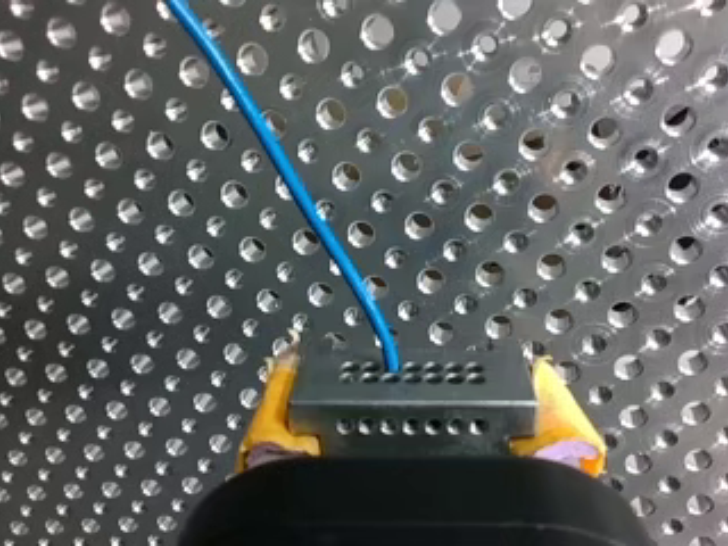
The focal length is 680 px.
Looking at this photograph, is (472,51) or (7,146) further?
(7,146)

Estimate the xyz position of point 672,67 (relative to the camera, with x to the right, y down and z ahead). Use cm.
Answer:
(8.5, -5.7, 18.7)

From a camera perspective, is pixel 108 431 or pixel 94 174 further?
pixel 108 431

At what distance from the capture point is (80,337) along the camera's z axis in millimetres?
274

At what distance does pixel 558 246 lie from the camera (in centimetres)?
21.5

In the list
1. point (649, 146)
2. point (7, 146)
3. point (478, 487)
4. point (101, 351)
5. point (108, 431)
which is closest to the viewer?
point (478, 487)

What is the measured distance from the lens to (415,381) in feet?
0.392

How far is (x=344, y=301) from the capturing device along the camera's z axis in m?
0.241

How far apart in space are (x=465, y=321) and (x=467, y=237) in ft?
0.101

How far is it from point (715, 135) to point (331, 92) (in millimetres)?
113

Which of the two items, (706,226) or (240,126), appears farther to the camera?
(240,126)

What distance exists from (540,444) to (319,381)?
0.128 ft

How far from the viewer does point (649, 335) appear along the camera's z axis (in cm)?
22.1

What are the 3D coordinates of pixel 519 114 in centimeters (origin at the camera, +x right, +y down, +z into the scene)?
(4.6, -4.7, 20.2)

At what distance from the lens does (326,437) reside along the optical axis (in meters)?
0.116

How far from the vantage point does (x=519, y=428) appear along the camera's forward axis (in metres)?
0.112

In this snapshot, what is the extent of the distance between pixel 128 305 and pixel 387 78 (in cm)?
13.1

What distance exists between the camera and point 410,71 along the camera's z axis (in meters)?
0.204

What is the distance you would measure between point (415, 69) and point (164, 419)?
0.172 meters

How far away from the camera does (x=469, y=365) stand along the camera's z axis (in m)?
0.122

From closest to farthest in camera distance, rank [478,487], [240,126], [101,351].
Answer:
[478,487], [240,126], [101,351]

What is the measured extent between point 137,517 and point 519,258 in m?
0.210

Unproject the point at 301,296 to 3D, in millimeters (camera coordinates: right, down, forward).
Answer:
(-22, 9, 244)
